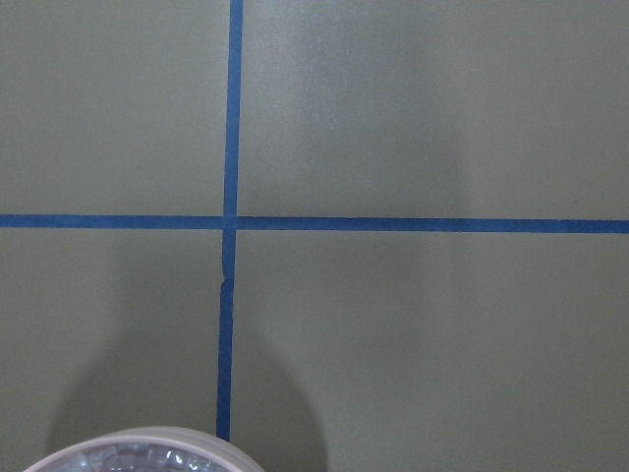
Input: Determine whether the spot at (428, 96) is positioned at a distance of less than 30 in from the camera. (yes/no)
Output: Yes.
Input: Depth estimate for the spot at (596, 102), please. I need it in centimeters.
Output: 34.8 cm.
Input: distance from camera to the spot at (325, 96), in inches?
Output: Roughly 13.7 in from the viewpoint.
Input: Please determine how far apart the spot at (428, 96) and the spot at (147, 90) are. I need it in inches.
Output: Best guess: 8.5 in.
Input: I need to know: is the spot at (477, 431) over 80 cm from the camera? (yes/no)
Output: No.
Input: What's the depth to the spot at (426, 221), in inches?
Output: Estimated at 13.5 in.
